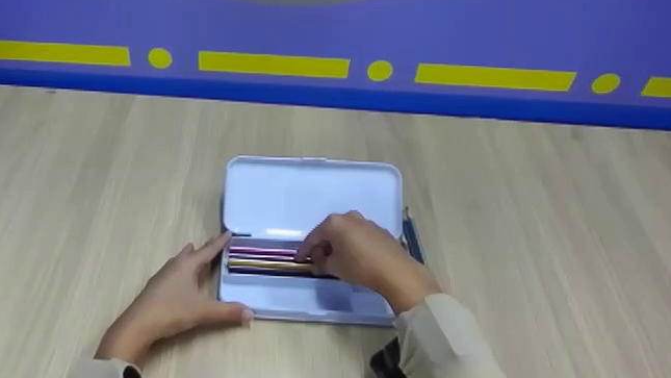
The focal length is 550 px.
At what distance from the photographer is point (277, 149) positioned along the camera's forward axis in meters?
0.754

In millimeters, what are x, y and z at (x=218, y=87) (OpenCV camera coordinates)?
(-172, -150, 798)

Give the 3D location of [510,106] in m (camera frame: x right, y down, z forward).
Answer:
(0.251, -0.123, 0.866)

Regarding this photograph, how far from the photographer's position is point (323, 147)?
2.528 feet

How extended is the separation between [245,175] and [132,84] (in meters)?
0.285

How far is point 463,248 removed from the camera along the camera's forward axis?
0.694 meters

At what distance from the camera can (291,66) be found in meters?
0.790

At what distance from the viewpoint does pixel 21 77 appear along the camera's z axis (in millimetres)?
756

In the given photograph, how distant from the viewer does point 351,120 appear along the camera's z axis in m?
0.812

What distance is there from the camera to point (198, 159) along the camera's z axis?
71.6 cm

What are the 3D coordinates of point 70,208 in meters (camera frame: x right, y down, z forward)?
(-0.321, 0.027, 0.631)

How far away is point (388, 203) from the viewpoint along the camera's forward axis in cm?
66.3

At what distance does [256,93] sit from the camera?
0.802 m
